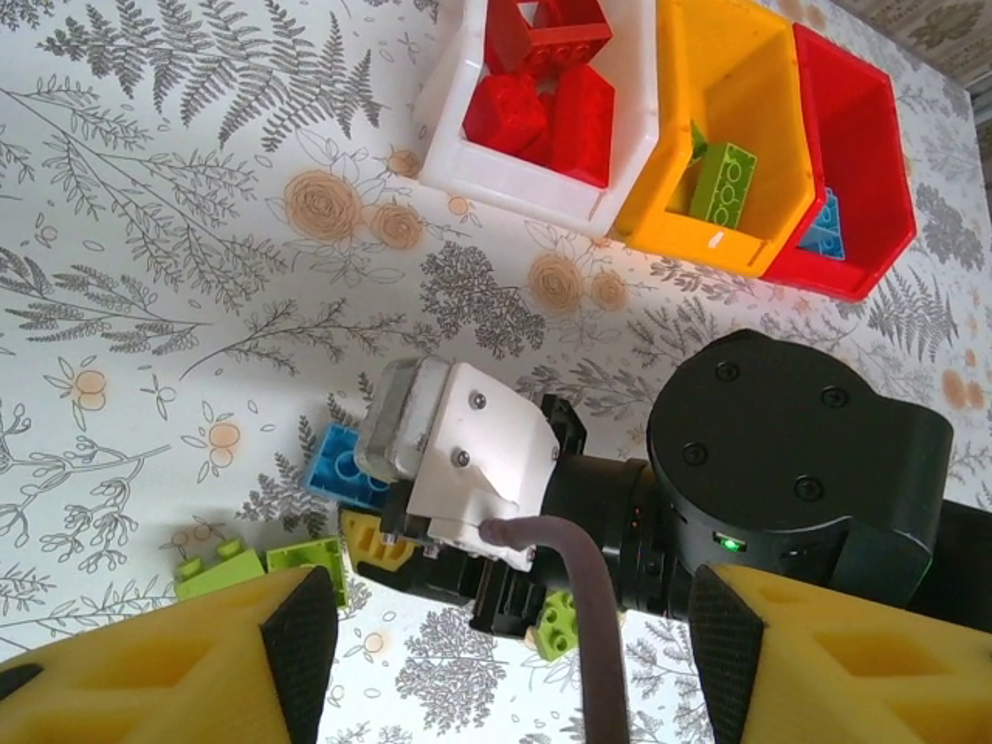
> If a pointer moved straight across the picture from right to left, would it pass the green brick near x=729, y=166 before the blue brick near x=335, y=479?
yes
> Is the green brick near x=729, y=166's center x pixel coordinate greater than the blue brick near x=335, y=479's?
yes
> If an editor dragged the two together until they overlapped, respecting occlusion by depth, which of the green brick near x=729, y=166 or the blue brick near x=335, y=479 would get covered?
the green brick
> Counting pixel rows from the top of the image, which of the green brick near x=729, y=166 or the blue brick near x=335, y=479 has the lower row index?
the green brick
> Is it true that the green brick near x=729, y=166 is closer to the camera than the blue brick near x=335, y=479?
no
